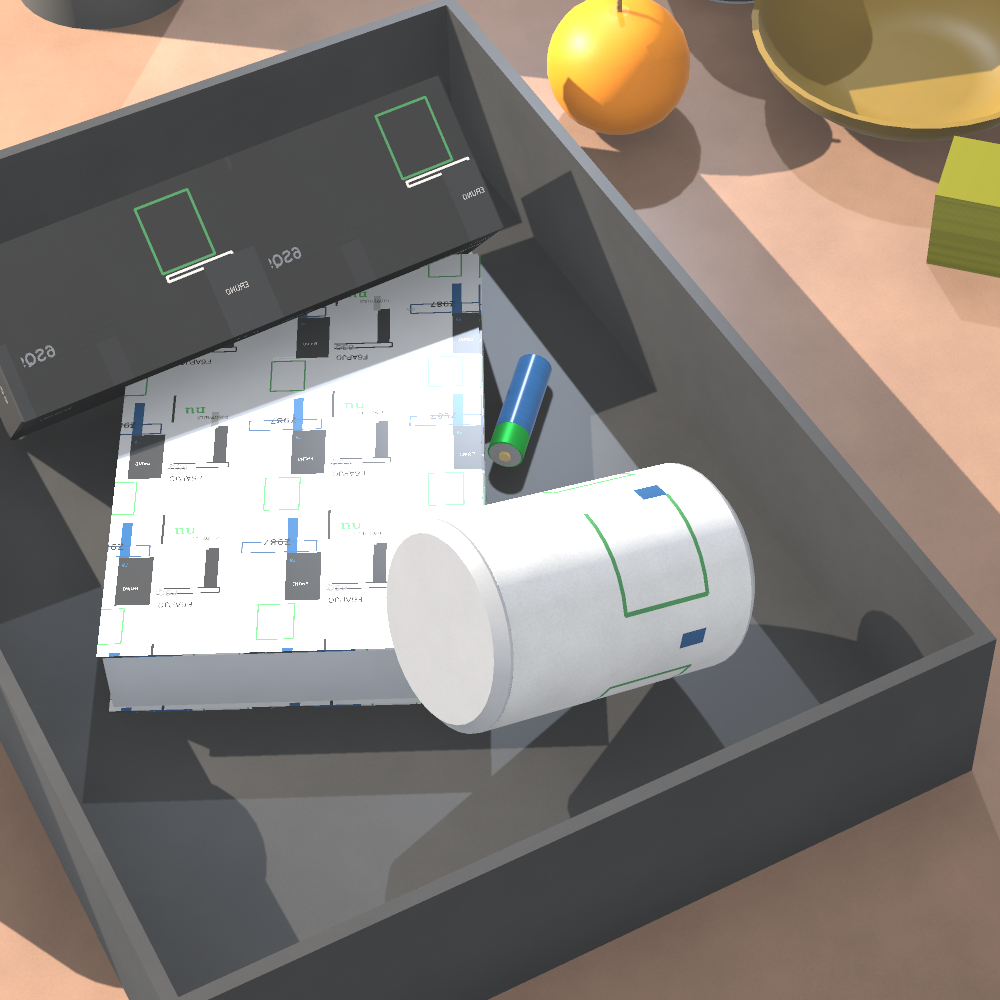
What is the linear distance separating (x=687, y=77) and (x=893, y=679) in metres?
0.38

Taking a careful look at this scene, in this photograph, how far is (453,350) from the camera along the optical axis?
1.02 m

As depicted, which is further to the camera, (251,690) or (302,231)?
(302,231)

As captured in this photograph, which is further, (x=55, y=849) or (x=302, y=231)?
(x=302, y=231)

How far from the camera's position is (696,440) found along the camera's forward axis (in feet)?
3.38

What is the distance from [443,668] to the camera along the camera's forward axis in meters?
0.88

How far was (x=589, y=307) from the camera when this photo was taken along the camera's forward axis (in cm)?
108.2

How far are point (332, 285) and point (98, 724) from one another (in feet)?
0.64

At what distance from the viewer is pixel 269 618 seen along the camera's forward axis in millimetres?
933

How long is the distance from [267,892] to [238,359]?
0.23 metres

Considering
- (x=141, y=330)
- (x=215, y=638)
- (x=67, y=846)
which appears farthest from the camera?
(x=141, y=330)

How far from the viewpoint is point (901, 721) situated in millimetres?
876

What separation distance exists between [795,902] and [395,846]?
0.14 m

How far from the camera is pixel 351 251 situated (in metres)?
1.01

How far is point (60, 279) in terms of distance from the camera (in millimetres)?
984

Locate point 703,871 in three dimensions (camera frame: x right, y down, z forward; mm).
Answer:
(69, 126, 880)

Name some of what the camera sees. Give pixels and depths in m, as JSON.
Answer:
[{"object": "battery", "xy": [519, 410], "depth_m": 1.024}, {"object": "book", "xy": [291, 500], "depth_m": 0.970}]

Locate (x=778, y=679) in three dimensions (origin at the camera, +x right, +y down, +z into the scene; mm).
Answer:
(102, 66, 951)
